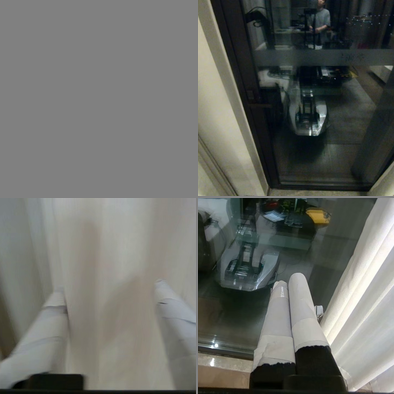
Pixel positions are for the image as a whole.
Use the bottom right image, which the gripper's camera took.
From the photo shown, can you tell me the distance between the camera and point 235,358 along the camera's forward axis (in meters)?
1.132

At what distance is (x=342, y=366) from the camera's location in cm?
101.1

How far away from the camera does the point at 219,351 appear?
1.115 meters

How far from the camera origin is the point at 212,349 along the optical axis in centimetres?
111.3

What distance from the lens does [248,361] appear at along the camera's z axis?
1.135 meters

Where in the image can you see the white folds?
(392, 293)

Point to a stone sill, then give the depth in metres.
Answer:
(207, 361), 1.088 metres

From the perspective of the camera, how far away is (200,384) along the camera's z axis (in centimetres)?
98.5
